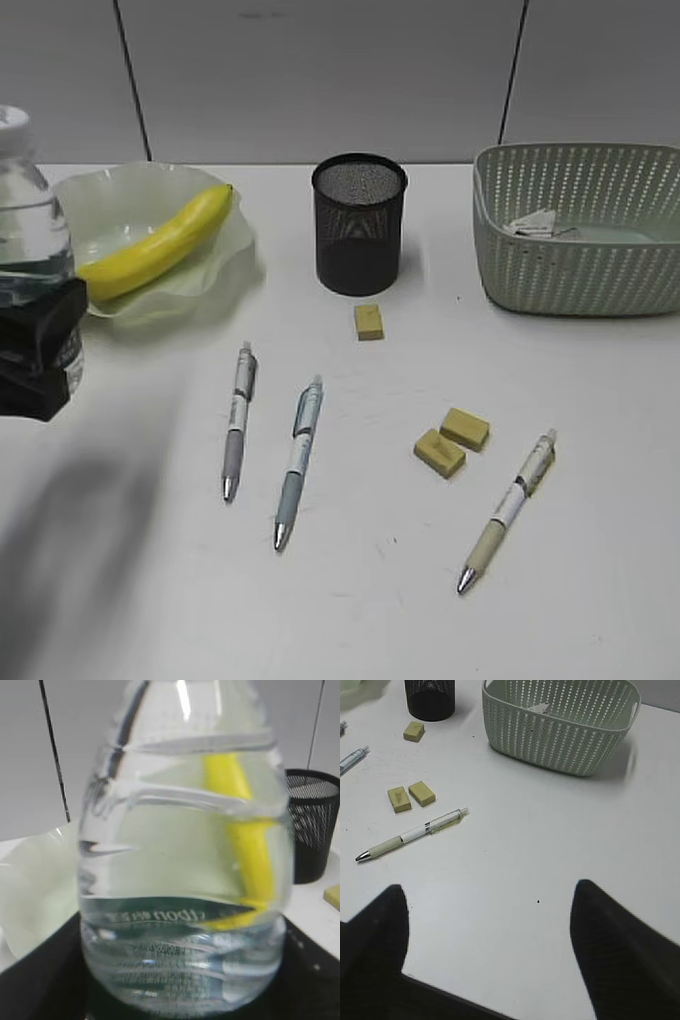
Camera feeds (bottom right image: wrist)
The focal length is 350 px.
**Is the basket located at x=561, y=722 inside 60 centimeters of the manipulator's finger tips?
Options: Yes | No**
Yes

